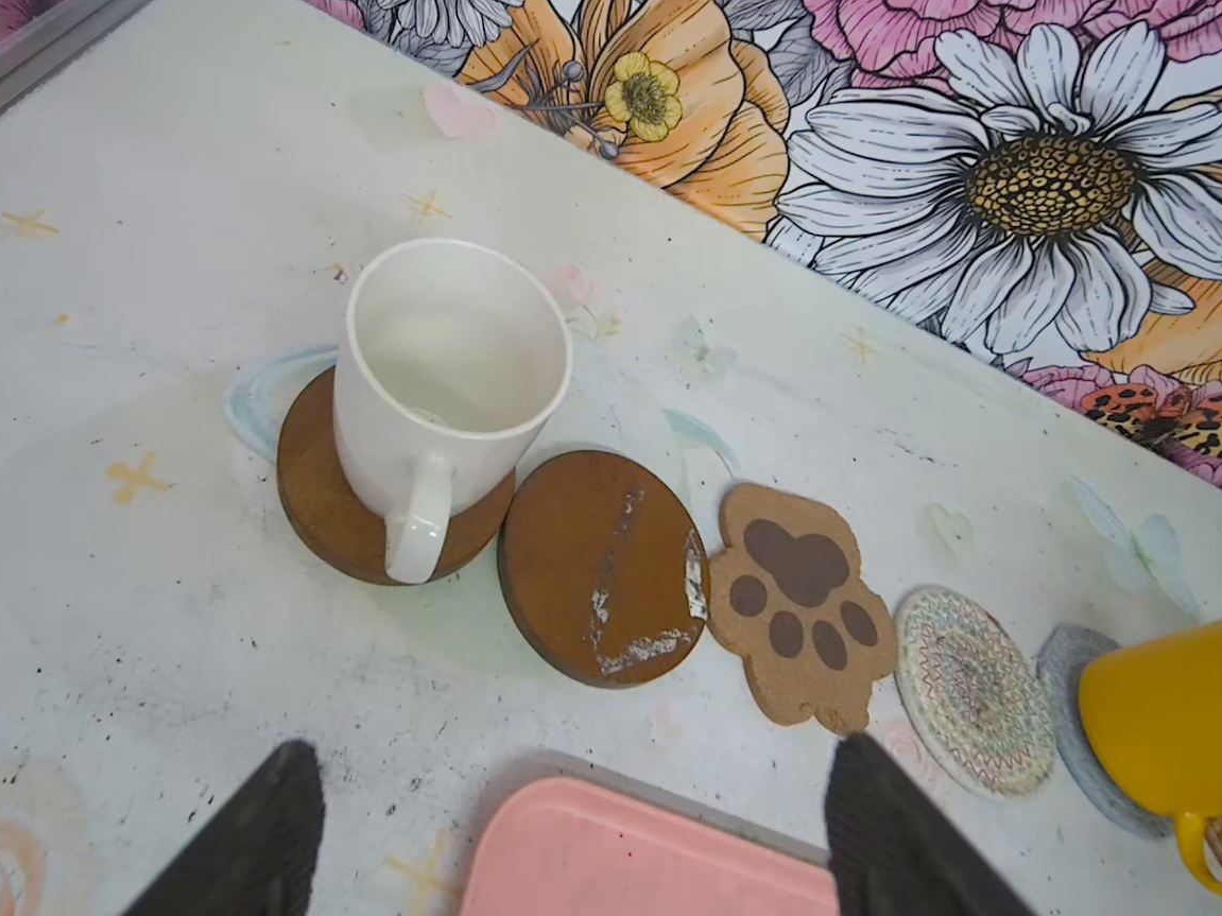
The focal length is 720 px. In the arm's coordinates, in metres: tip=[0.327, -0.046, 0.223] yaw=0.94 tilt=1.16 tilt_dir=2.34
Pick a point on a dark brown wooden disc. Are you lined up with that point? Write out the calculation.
Dark brown wooden disc: pixel (325, 489)
Spot straight below the gripper: (343, 905)
Gap right in the picture ≈ -0.037 m
Gap up in the picture ≈ 0.137 m
Picture right, in the arm's axes = (cos(yaw), sin(yaw)) = (cos(0.94), sin(0.94)) = (0.590, 0.808)
Picture up, in the arm's axes = (-sin(yaw), cos(yaw)) = (-0.808, 0.590)
Move = gap right × picture right + gap up × picture up = -0.037 × (0.590, 0.808) + 0.137 × (-0.808, 0.590) = (-0.133, 0.051) m
Goal = tip + move = (0.327, -0.046) + (-0.133, 0.051) = (0.194, 0.005) m
Length of the move = √((-0.133)² + 0.051²) = 0.142 m
Lined up (within 0.02 m)? 0.142 ≥ 0.02, so no
